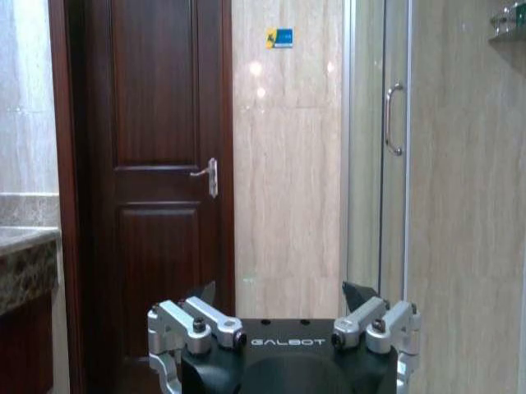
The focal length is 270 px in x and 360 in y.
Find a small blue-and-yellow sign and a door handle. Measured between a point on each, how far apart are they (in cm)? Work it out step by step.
Small blue-and-yellow sign: at (278, 37), depth ≈ 125.0 cm
Door handle: at (210, 170), depth ≈ 135.7 cm
Offset in the image plane ≈ 57.1 cm
Depth offset = 135.7 − 125.0 = 10.7 cm
Distance = √(offset in the image plane² + depth offset²) = √(57.1² + 10.7²) = 58.1 cm
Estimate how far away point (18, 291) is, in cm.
108.0
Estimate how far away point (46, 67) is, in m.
1.249
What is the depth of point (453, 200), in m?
1.289
